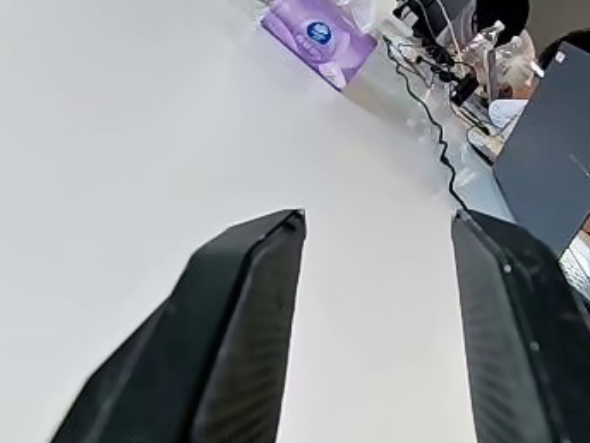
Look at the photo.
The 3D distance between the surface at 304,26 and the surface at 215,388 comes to 539 mm.
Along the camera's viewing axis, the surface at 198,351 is 64 mm out.
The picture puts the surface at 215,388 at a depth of 62 mm.
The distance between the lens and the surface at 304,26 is 552 mm.
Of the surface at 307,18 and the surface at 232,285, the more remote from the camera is the surface at 307,18.
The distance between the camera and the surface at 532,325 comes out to 59 mm.
